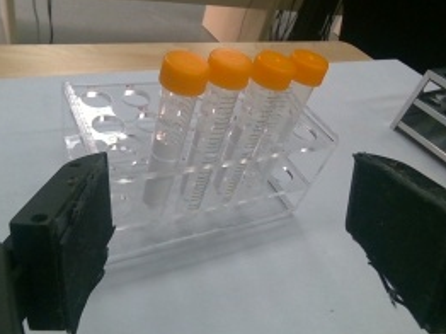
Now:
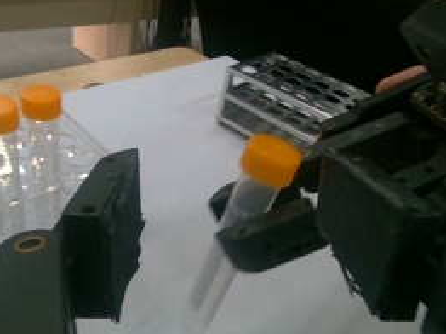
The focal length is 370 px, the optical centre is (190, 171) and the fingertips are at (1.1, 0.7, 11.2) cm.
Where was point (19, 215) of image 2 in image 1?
[239, 174]
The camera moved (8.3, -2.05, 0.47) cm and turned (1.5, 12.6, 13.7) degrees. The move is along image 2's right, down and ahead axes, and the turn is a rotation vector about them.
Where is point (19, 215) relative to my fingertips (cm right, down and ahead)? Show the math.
In image 1: (239, 174)
Lens distortion: small
Without the rotation = (239, 174) rotated by (-1.5, -12.6, -13.7) degrees = (159, 182)
Disparity in x = 159 − 19 = 140 px
Pixels from centre = 159 − 190 = -31 px
Depth = (focal length × move right − pixels from centre × move ahead) ÷ disparity = (370 × 8.3 − (-31) × 0.47) ÷ 140 = (3071 − (-14.57)) ÷ 140 = 3085.57 ÷ 140 = 22.0 cm
Right of the camera = (x − centre x) × depth ÷ focal length = (19 − 190) × 22.0 ÷ 370 = -10.2 cm
Down from the camera = (y − centre y) × depth ÷ focal length = (215 − 171) × 22.0 ÷ 370 = 2.6 cm
From the fingertips = (right, down, depth) − fingertips = (-10.2, 2.6, 22.0) − (1.1, 0.7, 11.2) = (-11.3, 1.9, 10.8) cm
Between the fingers? no
